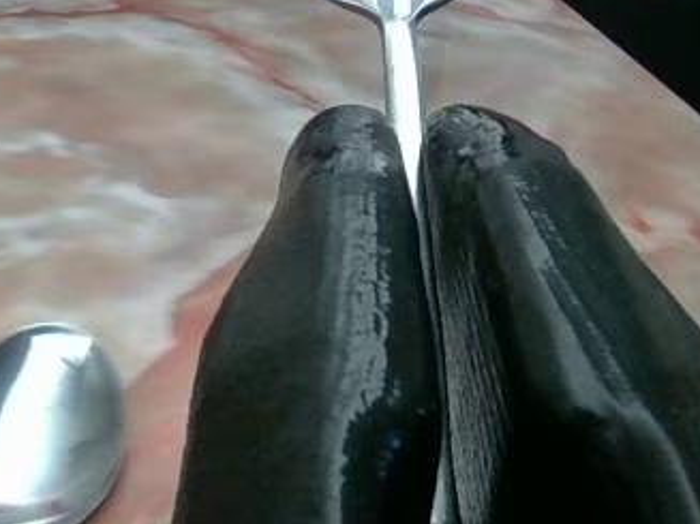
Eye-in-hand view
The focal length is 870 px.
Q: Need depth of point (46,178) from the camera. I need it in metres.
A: 0.327
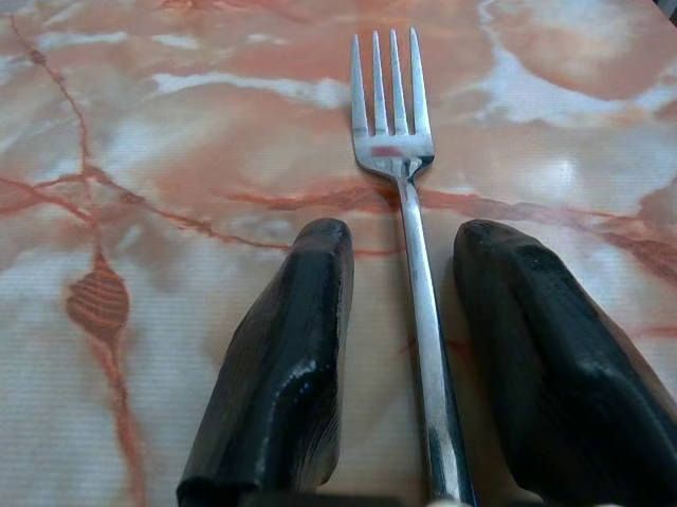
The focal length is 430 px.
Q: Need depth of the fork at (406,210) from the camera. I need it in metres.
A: 0.116
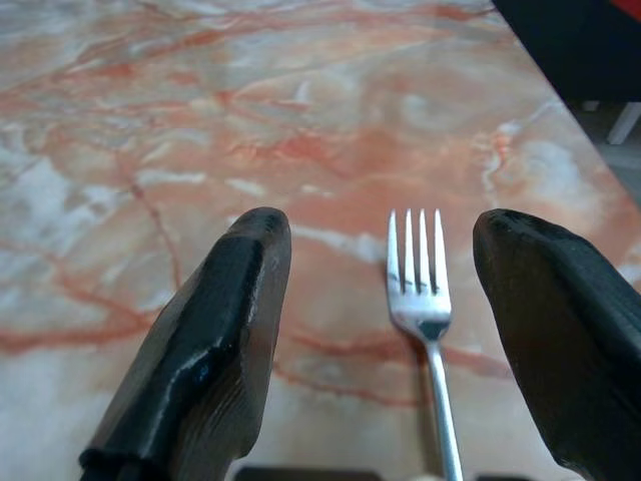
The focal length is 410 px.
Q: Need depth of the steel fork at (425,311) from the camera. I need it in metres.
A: 0.141
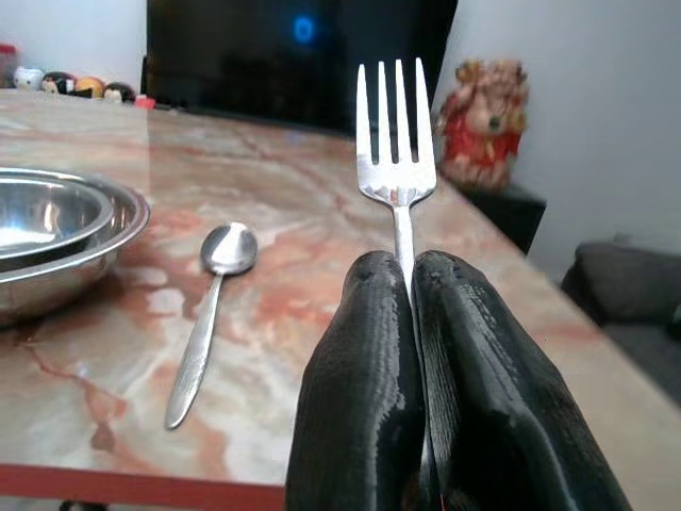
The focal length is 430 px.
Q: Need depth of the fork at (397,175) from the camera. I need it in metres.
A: 0.130
